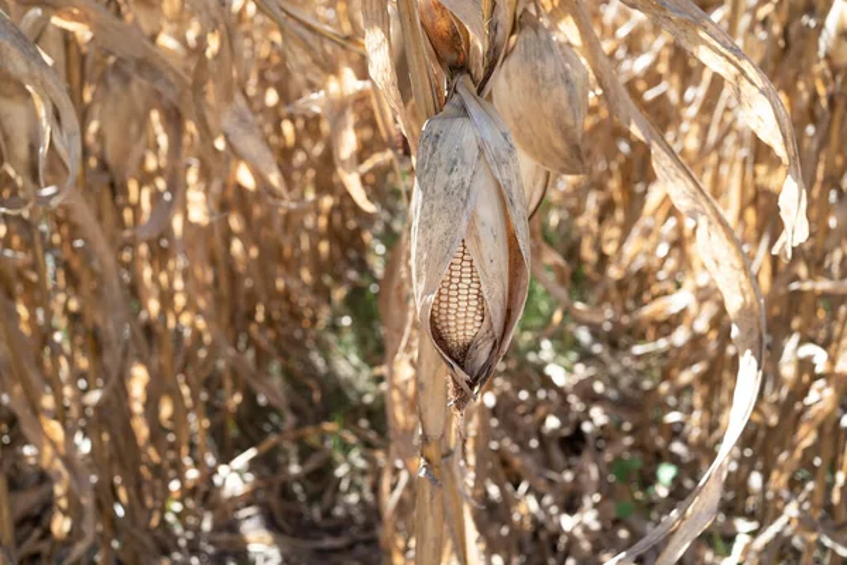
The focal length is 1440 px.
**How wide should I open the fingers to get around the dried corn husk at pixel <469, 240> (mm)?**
About 80 millimeters across.

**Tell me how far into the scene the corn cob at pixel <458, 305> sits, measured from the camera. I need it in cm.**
Close to 101.1 centimeters.

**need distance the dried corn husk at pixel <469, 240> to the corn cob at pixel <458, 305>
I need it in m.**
Estimated: 0.049 meters.

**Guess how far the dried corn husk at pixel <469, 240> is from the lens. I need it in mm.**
994 millimeters or so.

